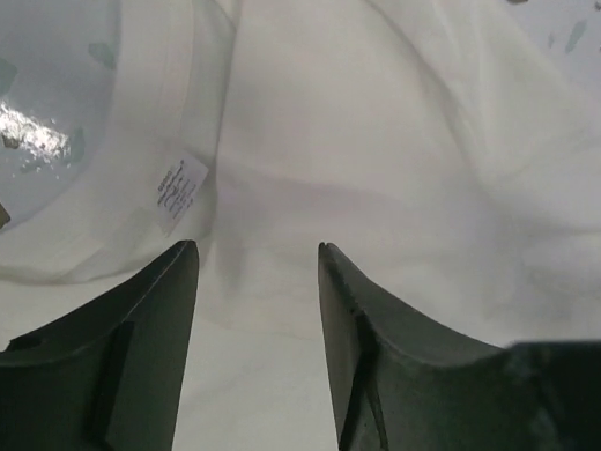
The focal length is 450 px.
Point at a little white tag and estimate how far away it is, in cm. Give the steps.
Pixel: (185, 176)
Endpoints: (161, 224), (194, 157)
Size in the image = √((194 - 161)² + (224 - 157)²) = 75 px
Physical size ≈ 3.4 cm
Distance from the camera = focal length × physical size / size in the image = 450 × 3.4 / 75 = 20.4 cm
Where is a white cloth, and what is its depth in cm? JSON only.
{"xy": [401, 130], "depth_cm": 22.2}
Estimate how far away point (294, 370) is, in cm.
25.0
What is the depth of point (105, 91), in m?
0.182
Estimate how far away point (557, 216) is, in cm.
26.6
